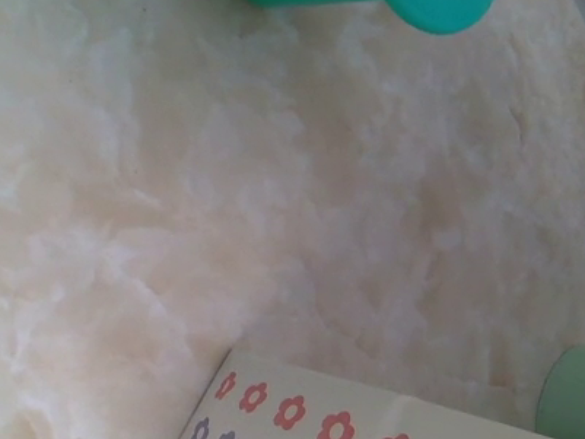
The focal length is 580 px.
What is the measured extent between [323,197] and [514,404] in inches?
8.55

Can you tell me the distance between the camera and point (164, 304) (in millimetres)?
250

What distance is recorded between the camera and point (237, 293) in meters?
0.272

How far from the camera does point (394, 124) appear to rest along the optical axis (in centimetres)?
33.9

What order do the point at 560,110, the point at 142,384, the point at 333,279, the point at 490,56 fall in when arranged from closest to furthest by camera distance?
the point at 142,384, the point at 333,279, the point at 490,56, the point at 560,110

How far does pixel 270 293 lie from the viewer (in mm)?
284

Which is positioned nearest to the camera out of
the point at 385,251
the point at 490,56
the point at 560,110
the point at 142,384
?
the point at 142,384

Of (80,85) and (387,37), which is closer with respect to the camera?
(80,85)

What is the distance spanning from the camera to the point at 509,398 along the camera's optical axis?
15.75 inches

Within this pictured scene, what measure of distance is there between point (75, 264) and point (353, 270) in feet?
0.500

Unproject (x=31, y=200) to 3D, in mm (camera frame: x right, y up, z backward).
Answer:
(-103, 8, -217)

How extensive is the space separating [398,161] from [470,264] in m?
0.088

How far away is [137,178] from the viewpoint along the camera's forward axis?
245 mm

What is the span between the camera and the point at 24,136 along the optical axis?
0.710 ft

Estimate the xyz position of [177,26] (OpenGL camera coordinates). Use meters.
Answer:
(-0.052, 0.086, -0.258)

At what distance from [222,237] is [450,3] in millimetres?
134

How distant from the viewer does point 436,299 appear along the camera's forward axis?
1.173 ft

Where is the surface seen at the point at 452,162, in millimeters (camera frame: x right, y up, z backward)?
(97, 34, -368)

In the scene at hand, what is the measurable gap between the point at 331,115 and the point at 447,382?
7.10 inches

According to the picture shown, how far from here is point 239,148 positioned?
276 mm

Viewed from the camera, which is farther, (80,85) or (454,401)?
(454,401)

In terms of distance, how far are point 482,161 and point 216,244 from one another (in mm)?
202
